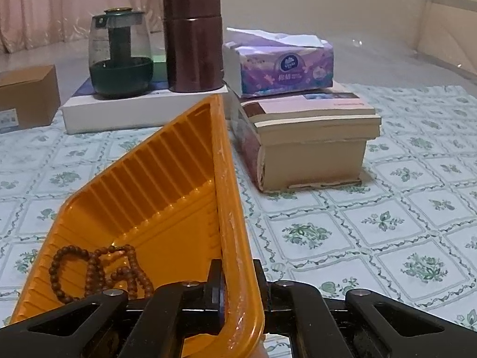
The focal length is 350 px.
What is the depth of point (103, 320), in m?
0.071
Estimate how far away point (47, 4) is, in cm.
172.5
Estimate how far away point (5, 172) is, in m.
0.469
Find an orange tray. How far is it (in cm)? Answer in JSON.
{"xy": [161, 197], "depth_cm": 33.5}
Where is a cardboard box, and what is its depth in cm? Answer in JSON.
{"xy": [26, 97], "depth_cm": 59.6}
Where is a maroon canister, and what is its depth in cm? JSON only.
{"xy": [194, 41], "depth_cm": 58.3}
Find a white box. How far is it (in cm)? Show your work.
Pixel: (142, 108)
Opposite edges: (143, 95), (146, 127)
Size in the image = √((146 − 143)² + (127 − 95)²) = 32 px
Real size ≈ 5.8 cm
Distance = focal length × real size ÷ size in the image = 350 × 5.8 ÷ 32 = 63.4 cm
